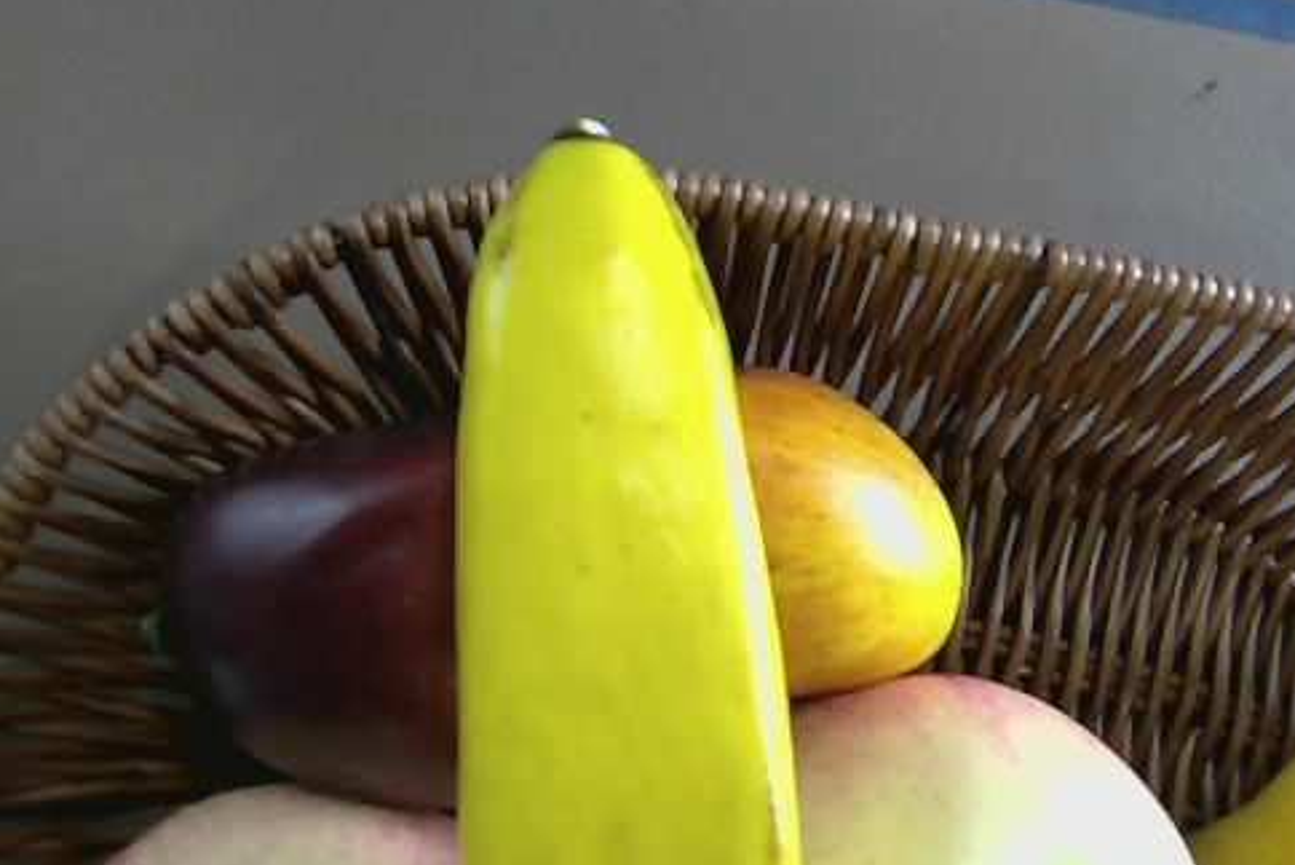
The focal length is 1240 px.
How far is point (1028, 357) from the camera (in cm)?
20.6
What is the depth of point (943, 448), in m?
0.224
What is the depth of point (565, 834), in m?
0.132
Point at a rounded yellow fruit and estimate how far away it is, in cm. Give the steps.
Pixel: (862, 536)
Edges: (835, 390), (885, 675)
Span in pixels = sqrt((885 - 835)^2 + (675 - 390)^2) = 289 px
Physical span ≈ 4.4 cm
Distance from the camera = focal length * physical span / span in pixels = 1240 * 4.4 / 289 = 18.9 cm
